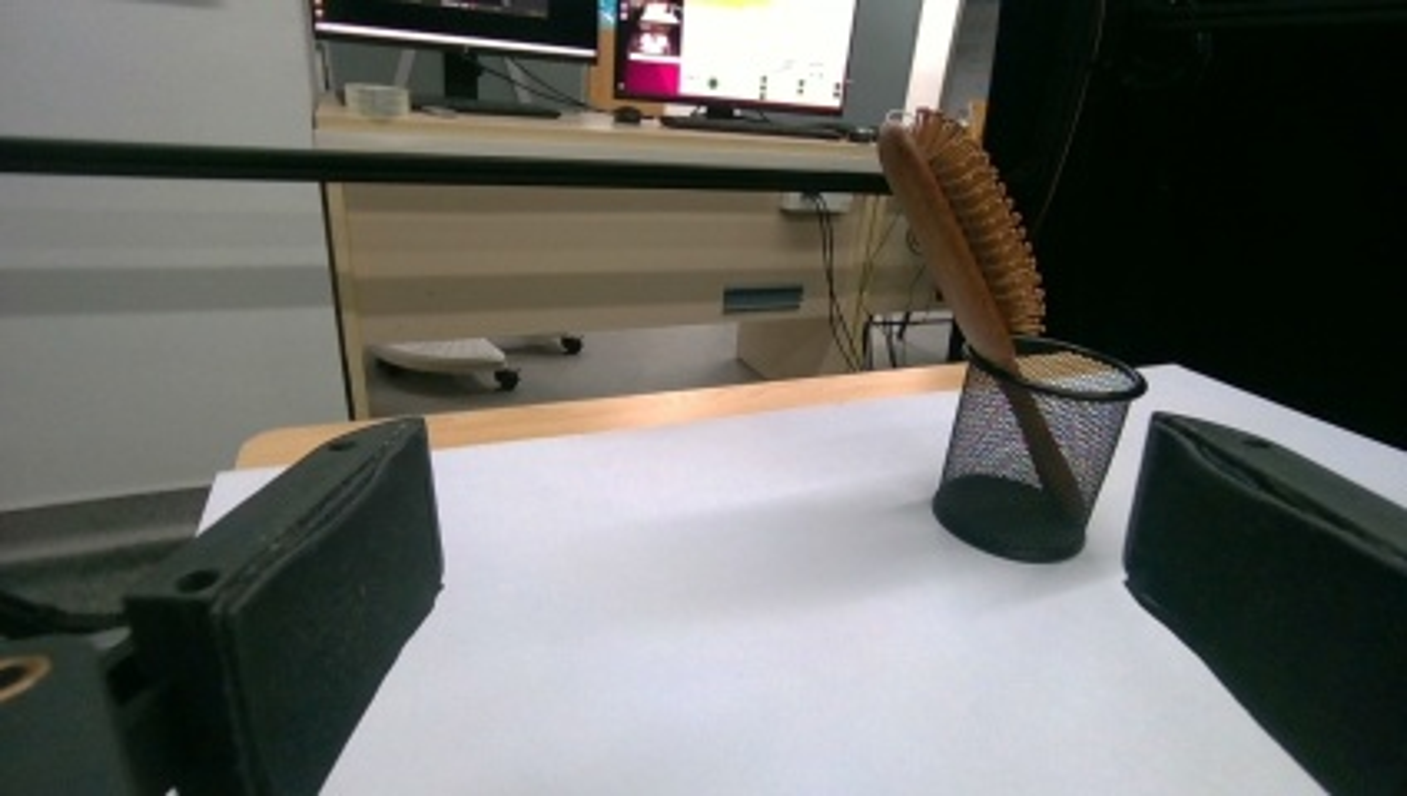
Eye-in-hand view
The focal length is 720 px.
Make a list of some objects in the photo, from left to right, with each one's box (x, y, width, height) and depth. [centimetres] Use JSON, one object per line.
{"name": "wooden desk", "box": [315, 103, 617, 315], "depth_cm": 137.5}
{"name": "black keyboard", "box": [411, 93, 150, 26], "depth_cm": 150.8}
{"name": "computer monitor", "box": [614, 0, 242, 116], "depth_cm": 175.7}
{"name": "black keyboard", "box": [660, 116, 186, 23], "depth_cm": 170.9}
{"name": "wooden hairbrush", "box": [879, 113, 206, 404], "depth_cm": 32.3}
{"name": "black mesh pen holder", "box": [932, 335, 213, 229], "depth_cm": 35.5}

